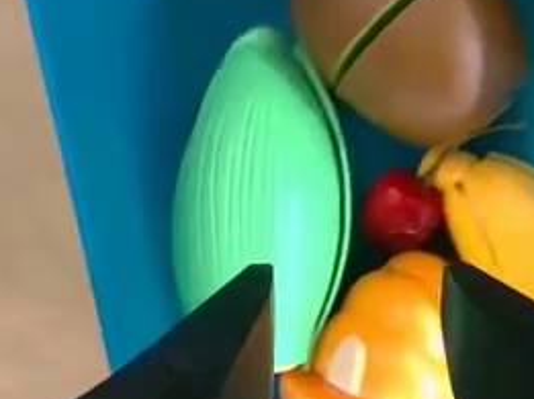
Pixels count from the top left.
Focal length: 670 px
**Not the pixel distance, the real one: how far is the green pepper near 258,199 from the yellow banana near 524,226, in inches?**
Roughly 2.7 inches

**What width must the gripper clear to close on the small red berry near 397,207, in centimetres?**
Roughly 2.2 centimetres

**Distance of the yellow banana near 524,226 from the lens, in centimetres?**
Roughly 16.9 centimetres

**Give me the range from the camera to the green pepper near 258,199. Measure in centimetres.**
Roughly 16.4 centimetres

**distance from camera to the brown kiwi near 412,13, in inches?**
Roughly 5.9 inches

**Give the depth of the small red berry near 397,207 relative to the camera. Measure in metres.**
Roughly 0.184 metres

